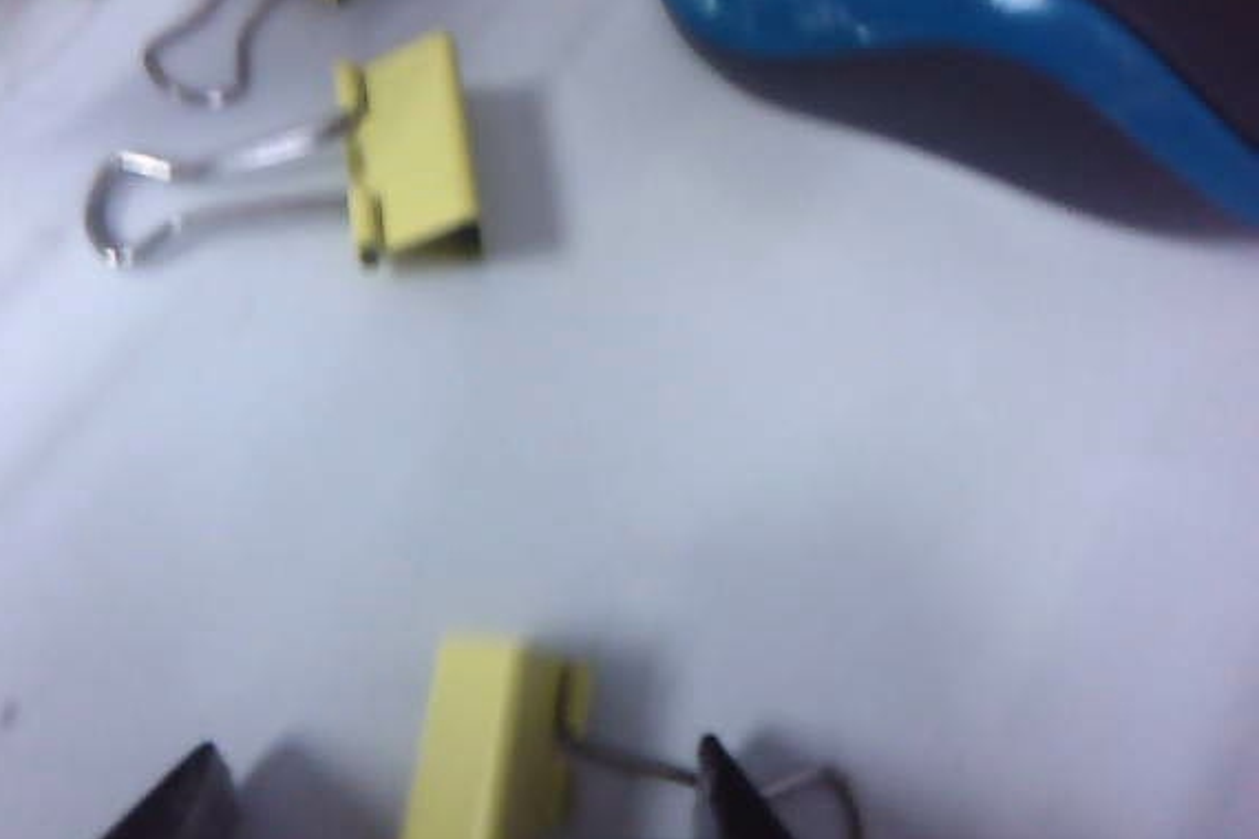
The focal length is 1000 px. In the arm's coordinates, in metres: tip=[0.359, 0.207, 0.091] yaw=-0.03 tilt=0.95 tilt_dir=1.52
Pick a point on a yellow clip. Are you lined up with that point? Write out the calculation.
Yellow clip: pixel (482, 776)
Spot straight below the gripper: (471, 754)
Offset right in the image ≈ 0.001 m
Offset up in the image ≈ -0.002 m
Image right, in the arm's axes = (cos(yaw), sin(yaw)) = (cos(-0.03), sin(-0.03)) = (1.000, -0.030)
Image up, in the arm's axes = (-sin(yaw), cos(yaw)) = (0.030, 1.000)
Move = offset right × image right + offset up × image up = 0.001 × (1.000, -0.030) + (-0.002) × (0.030, 1.000) = (0.001, -0.002) m
Goal = tip + move = (0.359, 0.207) + (0.001, -0.002) = (0.360, 0.205) m
Length of the move = √(0.001² + (-0.002)²) = 0.002 m
Lined up (within 0.02 m)? 0.002 < 0.02, so yes
